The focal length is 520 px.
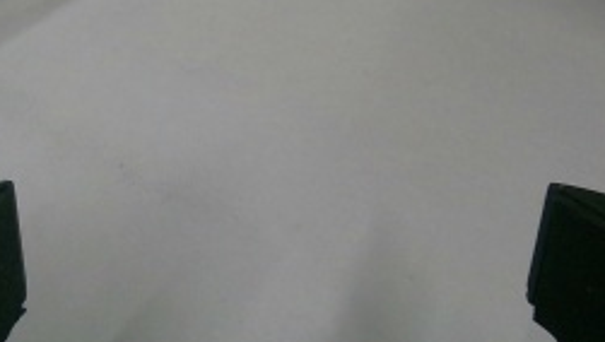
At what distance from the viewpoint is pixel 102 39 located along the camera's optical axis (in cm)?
18.5

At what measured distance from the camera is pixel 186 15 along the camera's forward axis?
207mm

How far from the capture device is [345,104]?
193mm

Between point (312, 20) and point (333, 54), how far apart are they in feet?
0.076

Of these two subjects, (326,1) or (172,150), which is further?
(326,1)

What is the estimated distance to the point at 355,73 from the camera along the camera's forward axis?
207 millimetres

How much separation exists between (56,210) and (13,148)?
0.089ft

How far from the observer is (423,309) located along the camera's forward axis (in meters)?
0.144

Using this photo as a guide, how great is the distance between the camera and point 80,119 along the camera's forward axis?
15.7 centimetres

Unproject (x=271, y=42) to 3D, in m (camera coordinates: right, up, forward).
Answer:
(-0.013, 0.051, 0.208)

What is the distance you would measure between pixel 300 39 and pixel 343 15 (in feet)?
0.105

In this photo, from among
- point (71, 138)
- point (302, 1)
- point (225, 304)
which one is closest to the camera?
point (225, 304)

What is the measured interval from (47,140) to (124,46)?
5.3 cm

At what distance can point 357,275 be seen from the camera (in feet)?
0.478

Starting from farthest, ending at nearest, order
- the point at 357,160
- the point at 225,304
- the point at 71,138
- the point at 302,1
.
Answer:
the point at 302,1, the point at 357,160, the point at 71,138, the point at 225,304

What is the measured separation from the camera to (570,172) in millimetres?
198

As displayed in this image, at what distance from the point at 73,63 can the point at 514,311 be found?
15.7cm

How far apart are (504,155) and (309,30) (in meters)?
0.090

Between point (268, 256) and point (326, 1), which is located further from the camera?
point (326, 1)

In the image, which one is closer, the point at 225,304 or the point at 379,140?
the point at 225,304

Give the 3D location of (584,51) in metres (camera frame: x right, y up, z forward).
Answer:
(0.129, 0.055, 0.261)

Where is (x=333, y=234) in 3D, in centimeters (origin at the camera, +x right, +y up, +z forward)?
(0.8, -1.8, 15.3)

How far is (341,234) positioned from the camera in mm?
153
